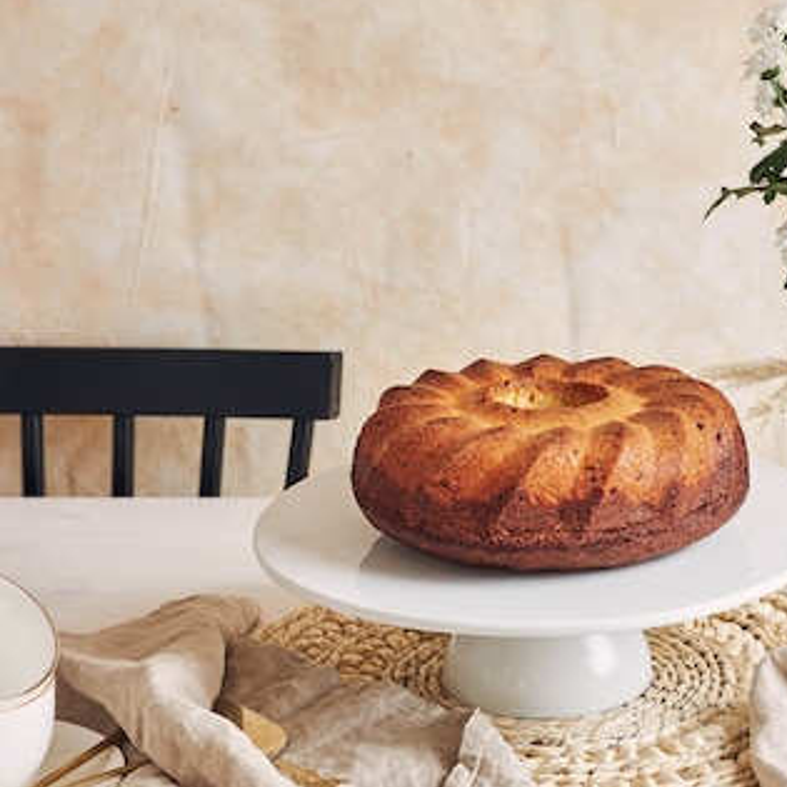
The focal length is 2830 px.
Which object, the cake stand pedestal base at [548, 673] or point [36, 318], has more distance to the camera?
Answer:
point [36, 318]
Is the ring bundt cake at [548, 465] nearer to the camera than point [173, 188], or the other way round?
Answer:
ring bundt cake at [548, 465]
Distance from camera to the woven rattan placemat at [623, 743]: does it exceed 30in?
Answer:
yes
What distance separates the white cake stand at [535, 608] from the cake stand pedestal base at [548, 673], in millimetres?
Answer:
95
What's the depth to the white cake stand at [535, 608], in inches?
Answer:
61
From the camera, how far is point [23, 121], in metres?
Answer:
2.36
